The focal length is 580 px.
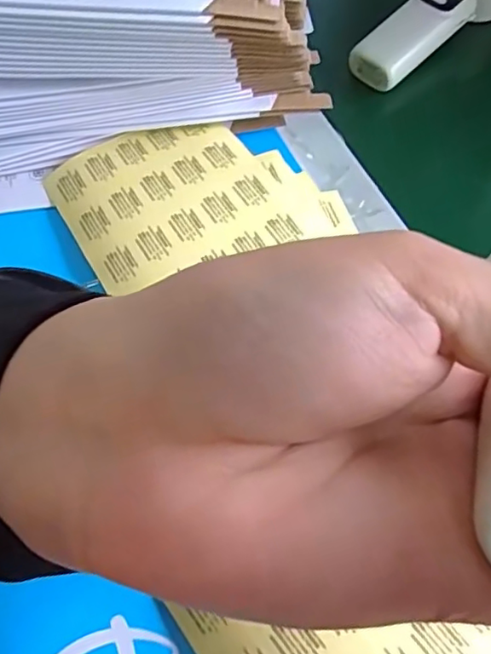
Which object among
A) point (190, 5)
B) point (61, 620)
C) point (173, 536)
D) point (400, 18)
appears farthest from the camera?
point (400, 18)

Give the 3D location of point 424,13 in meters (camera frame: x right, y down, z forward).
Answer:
(0.136, -0.240, 0.440)

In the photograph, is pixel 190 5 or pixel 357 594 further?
pixel 190 5

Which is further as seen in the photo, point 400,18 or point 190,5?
point 400,18

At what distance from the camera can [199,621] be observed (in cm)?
26.3

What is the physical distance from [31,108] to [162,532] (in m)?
0.331

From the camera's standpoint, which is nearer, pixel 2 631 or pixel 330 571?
pixel 330 571

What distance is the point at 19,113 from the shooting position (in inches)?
13.86

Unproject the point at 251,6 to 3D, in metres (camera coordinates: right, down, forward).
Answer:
(0.003, -0.174, 0.309)

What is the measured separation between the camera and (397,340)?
94 mm

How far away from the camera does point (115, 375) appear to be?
0.323ft

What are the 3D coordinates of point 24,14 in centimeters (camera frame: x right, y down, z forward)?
(-12.4, -17.5, 31.3)

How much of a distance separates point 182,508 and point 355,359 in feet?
0.118

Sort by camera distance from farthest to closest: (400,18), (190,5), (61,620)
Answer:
1. (400,18)
2. (190,5)
3. (61,620)

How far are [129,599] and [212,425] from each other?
21.8cm

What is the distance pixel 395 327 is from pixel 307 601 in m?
0.046

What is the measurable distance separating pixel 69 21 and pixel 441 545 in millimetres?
325

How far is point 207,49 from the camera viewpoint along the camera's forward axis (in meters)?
0.319

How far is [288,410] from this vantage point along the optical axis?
9.3 centimetres

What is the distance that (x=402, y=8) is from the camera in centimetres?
44.7

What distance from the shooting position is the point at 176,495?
0.092m

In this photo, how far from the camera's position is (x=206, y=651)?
0.853 feet
